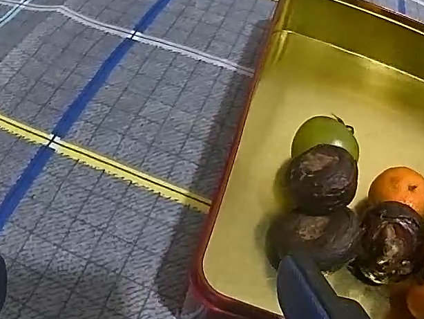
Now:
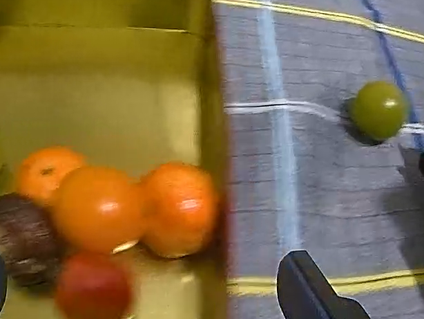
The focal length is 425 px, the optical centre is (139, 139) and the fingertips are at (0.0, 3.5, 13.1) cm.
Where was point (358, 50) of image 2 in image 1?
out of view
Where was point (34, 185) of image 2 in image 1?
[406, 198]
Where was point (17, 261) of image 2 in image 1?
[401, 261]
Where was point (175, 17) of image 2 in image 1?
out of view
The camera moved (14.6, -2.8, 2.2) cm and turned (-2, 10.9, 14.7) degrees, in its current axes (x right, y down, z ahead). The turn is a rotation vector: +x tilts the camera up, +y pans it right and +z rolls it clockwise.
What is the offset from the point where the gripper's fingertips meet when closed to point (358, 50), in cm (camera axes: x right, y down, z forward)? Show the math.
In image 1: out of view, so can't triangulate
Depth by eye ≈ 28.8 cm
Right of the camera ≈ 16.7 cm
Down from the camera ≈ -6.8 cm
Offset = (right, down, depth) − fingertips = (16.7, -6.8, 28.8) − (0.0, 3.5, 13.1) = (16.7, -10.3, 15.7) cm
Between the fingers? no
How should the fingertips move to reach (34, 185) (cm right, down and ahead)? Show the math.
In image 1: (406, 198)
Lens distortion: too large to triangulate
Depth by eye ≈ 18.4 cm
Right of the camera = (x − centre x) × depth ÷ focal length = (34 − 139) × 18.4 ÷ 425 = -4.5 cm
Down from the camera = (y − centre y) × depth ÷ focal length = (185 − 139) × 18.4 ÷ 425 = 2.0 cm
Offset = (right, down, depth) − fingertips = (-4.5, 2.0, 18.4) − (0.0, 3.5, 13.1) = (-4.5, -1.5, 5.3) cm
Between the fingers? no
